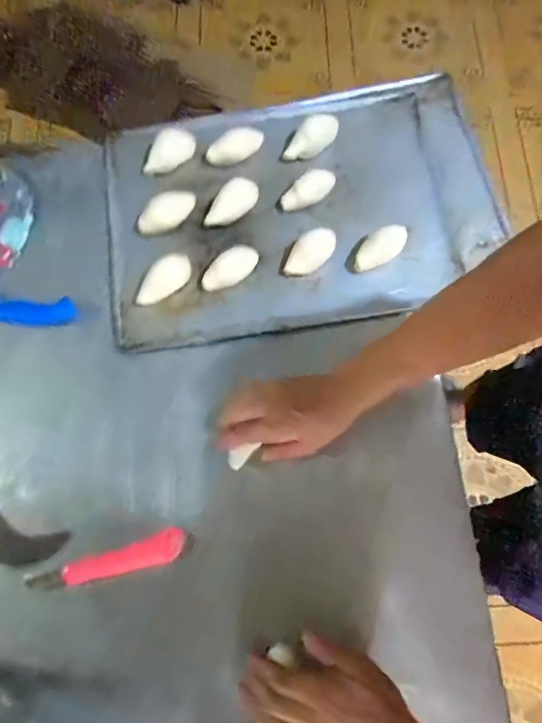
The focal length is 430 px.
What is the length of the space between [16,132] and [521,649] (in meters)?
2.38

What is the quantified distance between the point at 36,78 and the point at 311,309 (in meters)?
1.76

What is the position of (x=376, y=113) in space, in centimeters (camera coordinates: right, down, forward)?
(15.1, -35.2, 61.4)

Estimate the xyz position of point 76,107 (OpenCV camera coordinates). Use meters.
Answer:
(-0.773, -1.008, 1.743)

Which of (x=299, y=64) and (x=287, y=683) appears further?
(x=299, y=64)

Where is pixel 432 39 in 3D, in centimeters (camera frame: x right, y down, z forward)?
(61.1, -121.4, 162.9)

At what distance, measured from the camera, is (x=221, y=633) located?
59.4 cm

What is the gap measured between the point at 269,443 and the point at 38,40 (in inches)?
73.31

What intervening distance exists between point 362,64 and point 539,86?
665 mm

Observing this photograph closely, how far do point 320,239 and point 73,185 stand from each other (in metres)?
0.34

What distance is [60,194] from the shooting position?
1.928 ft

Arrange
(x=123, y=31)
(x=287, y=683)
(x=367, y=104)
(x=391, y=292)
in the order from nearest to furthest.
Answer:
(x=287, y=683), (x=391, y=292), (x=367, y=104), (x=123, y=31)

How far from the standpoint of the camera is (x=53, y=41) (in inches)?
61.44

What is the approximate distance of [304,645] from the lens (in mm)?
440

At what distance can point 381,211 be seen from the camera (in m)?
0.59

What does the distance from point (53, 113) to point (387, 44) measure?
1.35 metres

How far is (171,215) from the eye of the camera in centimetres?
56.6

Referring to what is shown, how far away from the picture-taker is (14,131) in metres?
1.62

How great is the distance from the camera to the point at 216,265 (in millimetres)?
551

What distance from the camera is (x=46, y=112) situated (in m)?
1.74

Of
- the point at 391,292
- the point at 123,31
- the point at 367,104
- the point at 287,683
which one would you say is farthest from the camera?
the point at 123,31

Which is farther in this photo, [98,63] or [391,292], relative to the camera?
[98,63]

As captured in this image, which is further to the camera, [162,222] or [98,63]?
[98,63]
